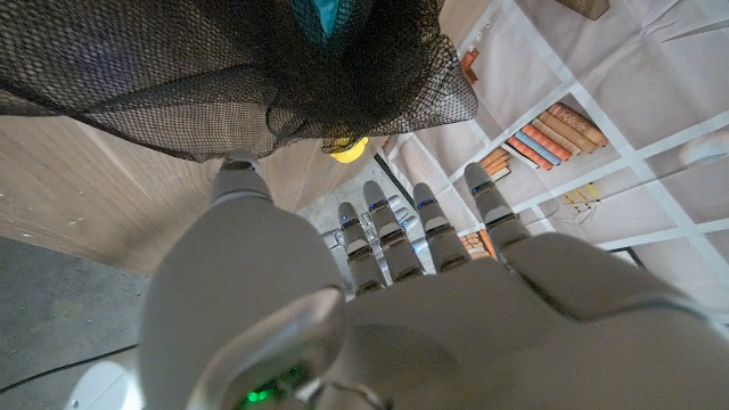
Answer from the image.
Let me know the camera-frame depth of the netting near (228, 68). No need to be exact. 24 cm.
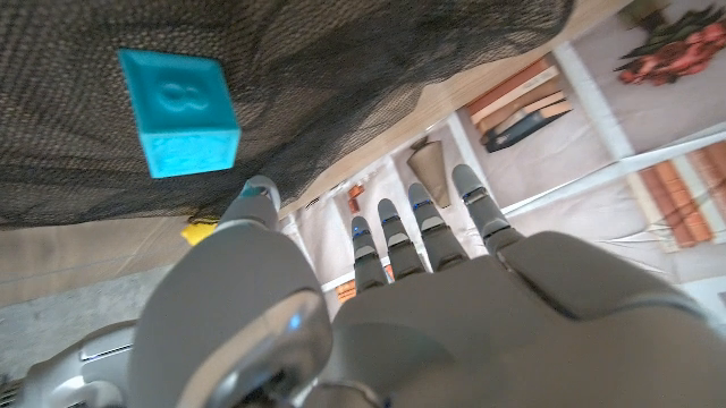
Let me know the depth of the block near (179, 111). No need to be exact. 15 cm.
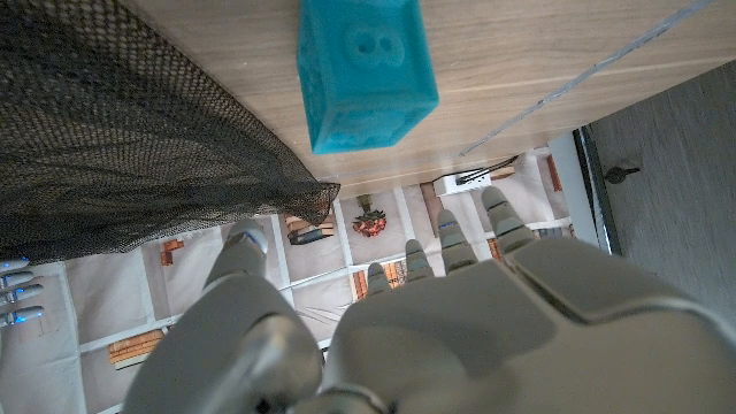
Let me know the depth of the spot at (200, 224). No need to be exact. 46 cm.
